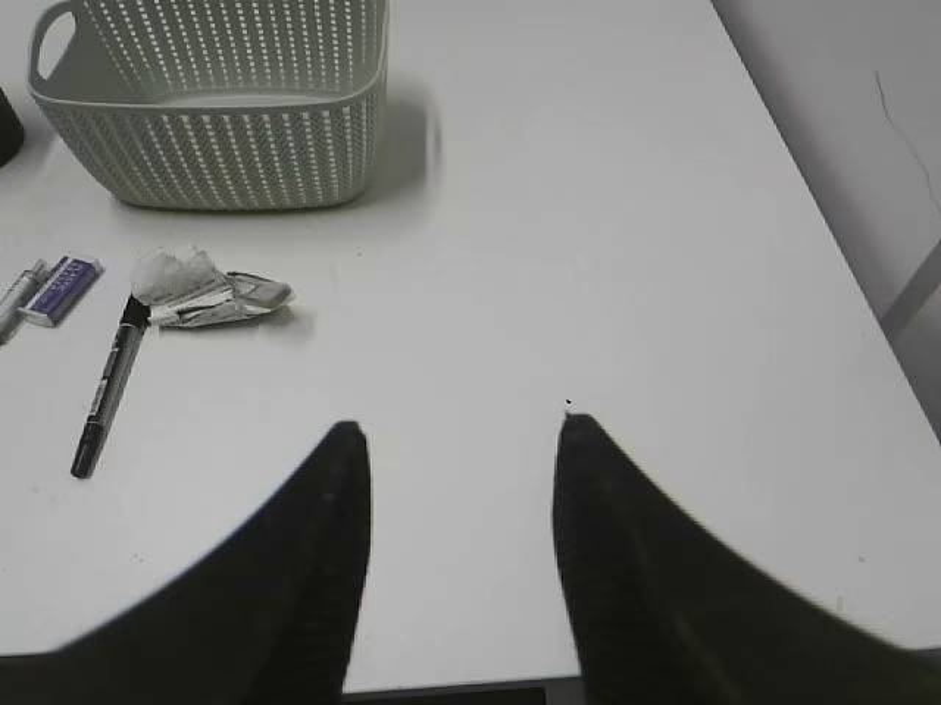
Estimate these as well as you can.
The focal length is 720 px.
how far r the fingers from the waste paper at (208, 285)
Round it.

32 centimeters away.

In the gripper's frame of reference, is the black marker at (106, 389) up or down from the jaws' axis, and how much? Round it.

It's 11 centimeters down.

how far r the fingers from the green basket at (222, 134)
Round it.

34 centimeters away.

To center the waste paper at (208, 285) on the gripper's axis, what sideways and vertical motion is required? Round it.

You'd move 14 centimeters left and 7 centimeters down.

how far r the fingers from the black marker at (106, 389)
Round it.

32 centimeters away.

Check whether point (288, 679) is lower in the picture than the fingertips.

Yes.

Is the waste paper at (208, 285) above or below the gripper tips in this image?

The waste paper at (208, 285) appears above the gripper tips in the image.

